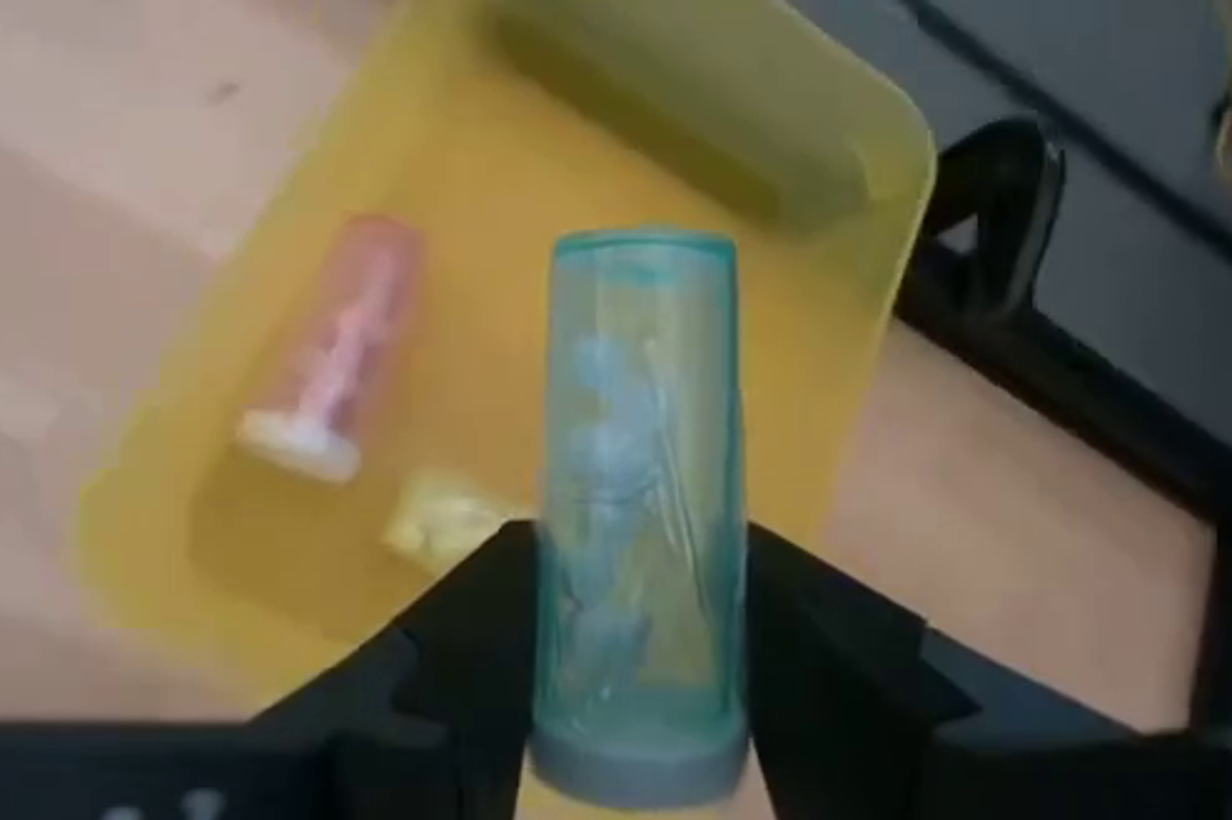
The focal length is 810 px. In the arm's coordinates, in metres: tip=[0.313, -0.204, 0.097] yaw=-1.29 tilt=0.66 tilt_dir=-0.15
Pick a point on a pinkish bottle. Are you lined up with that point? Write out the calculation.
Pinkish bottle: at (335, 352)
Spot straight below the gripper: (632, 574)
Error right in the picture ≈ -0.037 m
Error up in the picture ≈ 0.054 m
Picture right, in the arm's axes = (cos(yaw), sin(yaw)) = (cos(-1.29), sin(-1.29)) = (0.277, -0.961)
Picture up, in the arm's axes = (-sin(yaw), cos(yaw)) = (0.961, 0.277)
Move = error right × picture right + error up × picture up = -0.037 × (0.277, -0.961) + 0.054 × (0.961, 0.277) = (0.042, 0.051) m
Goal = tip + move = (0.313, -0.204) + (0.042, 0.051) = (0.355, -0.153) m
Distance to move = √(0.042² + 0.051²) = 0.066 m
Lined up (within 0.02 m)? 0.066 ≥ 0.02, so no
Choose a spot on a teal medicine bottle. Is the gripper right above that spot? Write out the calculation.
Teal medicine bottle: at (639, 417)
Spot straight below the gripper: (632, 574)
Error right in the picture ≈ -0.009 m
Error up in the picture ≈ 0.015 m
Picture right, in the arm's axes = (cos(yaw), sin(yaw)) = (cos(-1.29), sin(-1.29)) = (0.277, -0.961)
Picture up, in the arm's axes = (-sin(yaw), cos(yaw)) = (0.961, 0.277)
Move = error right × picture right + error up × picture up = -0.009 × (0.277, -0.961) + 0.015 × (0.961, 0.277) = (0.012, 0.013) m
Goal = tip + move = (0.313, -0.204) + (0.012, 0.013) = (0.325, -0.191) m
Distance to move = √(0.012² + 0.013²) = 0.018 m
Lined up (within 0.02 m)? 0.018 < 0.02, so yes
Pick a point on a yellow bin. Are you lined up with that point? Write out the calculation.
Yellow bin: at (507, 265)
Spot straight below the gripper: (632, 574)
Error right in the picture ≈ 0.008 m, after correcting for the viewing angle (in raw pixels, the point is left of the landing spot)
Error up in the picture ≈ 0.091 m
Picture right, in the arm's axes = (cos(yaw), sin(yaw)) = (cos(-1.29), sin(-1.29)) = (0.277, -0.961)
Picture up, in the arm's axes = (-sin(yaw), cos(yaw)) = (0.961, 0.277)
Move = error right × picture right + error up × picture up = 0.008 × (0.277, -0.961) + 0.091 × (0.961, 0.277) = (0.090, 0.018) m
Goal = tip + move = (0.313, -0.204) + (0.090, 0.018) = (0.403, -0.186) m
Distance to move = √(0.090² + 0.018²) = 0.092 m
Lined up (within 0.02 m)? 0.092 ≥ 0.02, so no
